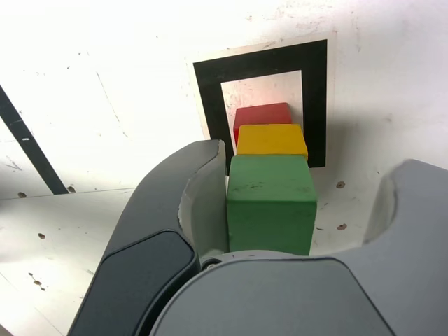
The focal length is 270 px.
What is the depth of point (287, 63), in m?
0.201
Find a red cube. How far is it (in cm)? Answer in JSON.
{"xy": [260, 113], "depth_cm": 20.9}
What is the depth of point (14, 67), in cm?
22.3
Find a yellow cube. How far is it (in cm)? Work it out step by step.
Location: (271, 138)
Opposite edges: (238, 137), (304, 142)
Size in the image = √((304 − 238)² + (142 − 137)²) = 66 px
True size ≈ 4.0 cm
Distance = focal length × true size / size in the image = 270 × 4.0 / 66 = 16.4 cm
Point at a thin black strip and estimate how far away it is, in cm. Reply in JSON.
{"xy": [24, 139], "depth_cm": 26.3}
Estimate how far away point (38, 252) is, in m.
0.364
